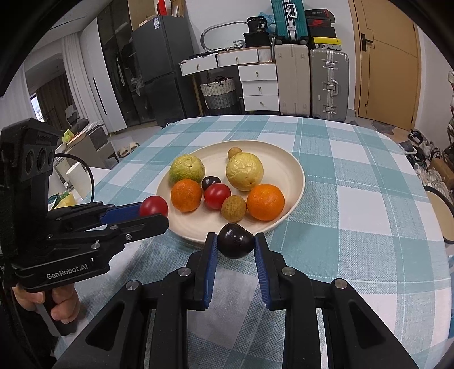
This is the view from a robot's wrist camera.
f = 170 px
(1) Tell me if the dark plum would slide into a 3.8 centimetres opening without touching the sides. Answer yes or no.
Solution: Yes
